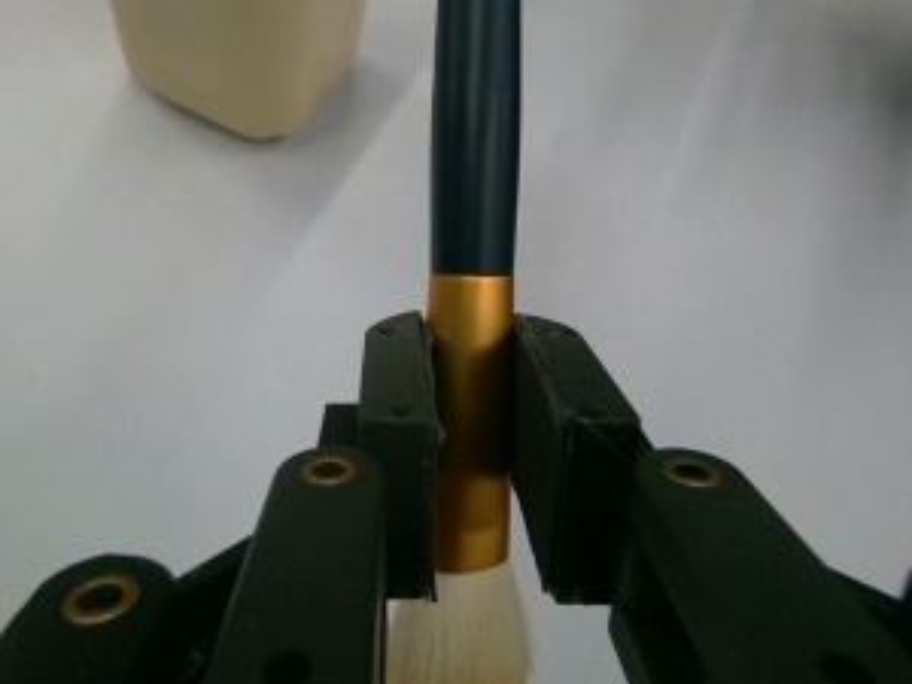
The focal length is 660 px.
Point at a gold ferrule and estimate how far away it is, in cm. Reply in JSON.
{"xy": [469, 299], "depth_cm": 8.6}
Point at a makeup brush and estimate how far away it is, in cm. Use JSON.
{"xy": [457, 642], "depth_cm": 9.2}
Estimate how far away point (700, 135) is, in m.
0.332
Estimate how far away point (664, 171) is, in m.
0.318
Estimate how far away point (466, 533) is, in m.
0.094
